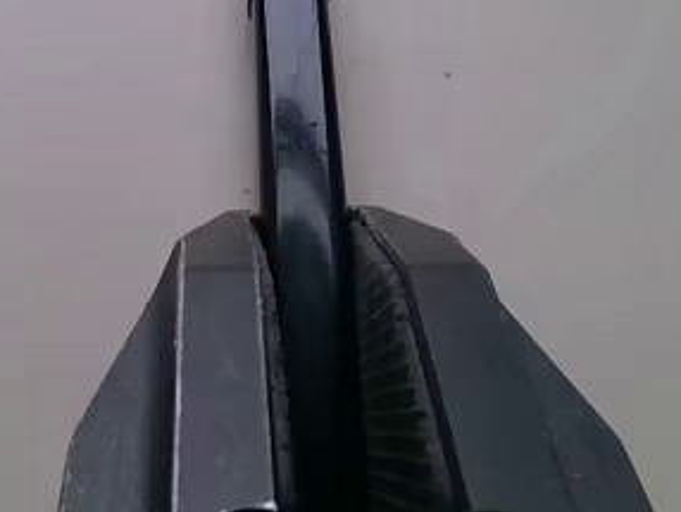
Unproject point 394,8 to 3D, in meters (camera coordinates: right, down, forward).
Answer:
(0.007, -0.031, 0.120)

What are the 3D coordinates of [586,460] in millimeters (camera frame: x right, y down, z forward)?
(16, 14, 68)

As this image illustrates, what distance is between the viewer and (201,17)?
0.381 ft

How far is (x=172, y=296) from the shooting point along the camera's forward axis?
74 millimetres

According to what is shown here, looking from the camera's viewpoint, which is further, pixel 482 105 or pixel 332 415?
pixel 482 105

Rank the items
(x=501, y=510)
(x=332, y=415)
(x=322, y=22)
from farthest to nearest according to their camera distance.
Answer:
(x=322, y=22), (x=332, y=415), (x=501, y=510)

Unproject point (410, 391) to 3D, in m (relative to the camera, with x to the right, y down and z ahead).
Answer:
(0.005, 0.010, 0.072)

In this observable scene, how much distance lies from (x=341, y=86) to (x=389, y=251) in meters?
0.04

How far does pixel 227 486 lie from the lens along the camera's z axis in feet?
0.20

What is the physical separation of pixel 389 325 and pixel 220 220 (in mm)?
21

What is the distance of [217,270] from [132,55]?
4.7cm

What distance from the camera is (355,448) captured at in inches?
3.28

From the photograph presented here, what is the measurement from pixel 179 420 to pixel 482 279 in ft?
0.09

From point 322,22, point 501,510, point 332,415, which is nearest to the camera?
point 501,510

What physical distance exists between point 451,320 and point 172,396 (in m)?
0.02

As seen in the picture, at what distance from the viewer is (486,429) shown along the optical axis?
0.07 meters

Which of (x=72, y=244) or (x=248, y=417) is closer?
(x=248, y=417)

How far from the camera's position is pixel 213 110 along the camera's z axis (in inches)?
4.40

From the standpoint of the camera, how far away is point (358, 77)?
115mm

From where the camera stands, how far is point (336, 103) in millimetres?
105

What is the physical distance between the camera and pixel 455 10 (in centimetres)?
12.1

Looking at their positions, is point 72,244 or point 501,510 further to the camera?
point 72,244
